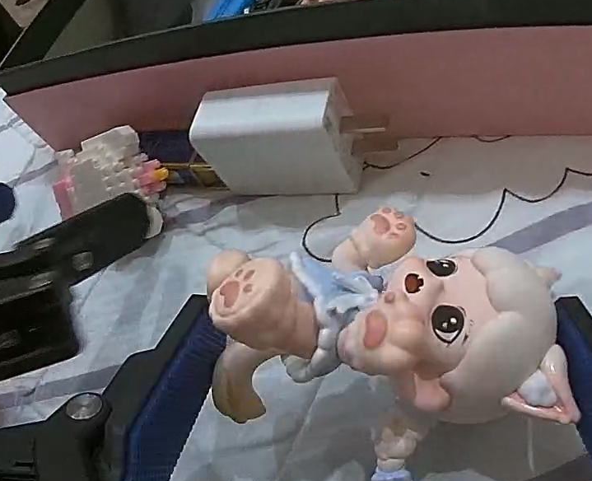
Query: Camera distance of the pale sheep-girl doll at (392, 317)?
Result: 89 mm
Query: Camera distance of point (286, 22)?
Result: 143 mm
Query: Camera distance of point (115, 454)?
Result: 72 mm
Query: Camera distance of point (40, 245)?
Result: 130 mm
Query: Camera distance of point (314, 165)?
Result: 163 mm
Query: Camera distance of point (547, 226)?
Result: 137 mm
